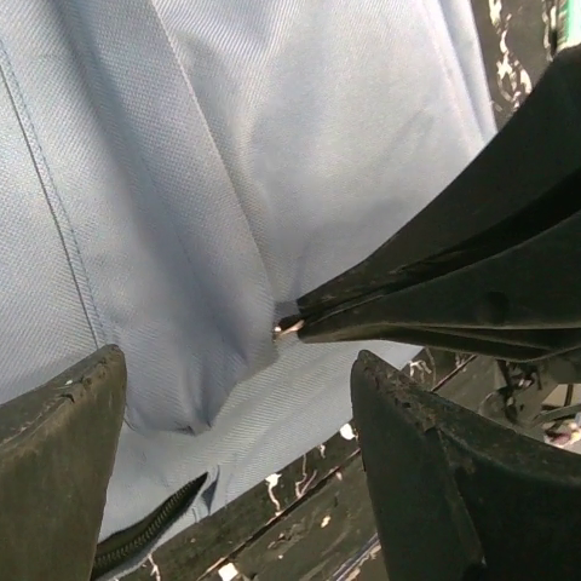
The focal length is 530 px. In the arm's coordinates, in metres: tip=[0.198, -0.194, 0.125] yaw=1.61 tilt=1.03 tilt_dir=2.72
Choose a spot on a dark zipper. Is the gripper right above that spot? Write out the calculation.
Dark zipper: pixel (120, 547)
Going straight down, the gripper lands at: (173, 346)
Offset right in the picture ≈ -0.015 m
Offset up in the picture ≈ -0.069 m
Picture right, in the arm's axes = (cos(yaw), sin(yaw)) = (cos(1.61), sin(1.61)) = (-0.039, 0.999)
Picture up, in the arm's axes = (-sin(yaw), cos(yaw)) = (-0.999, -0.039)
Move = offset right · picture right + offset up · picture up = -0.015 · (-0.039, 0.999) + (-0.069) · (-0.999, -0.039) = (0.070, -0.012) m
Target = tip + move = (0.198, -0.194) + (0.070, -0.012) = (0.268, -0.206) m
Length of the move = √(0.070² + (-0.012)²) = 0.071 m
Lined up (within 0.02 m)? 0.071 ≥ 0.02, so no
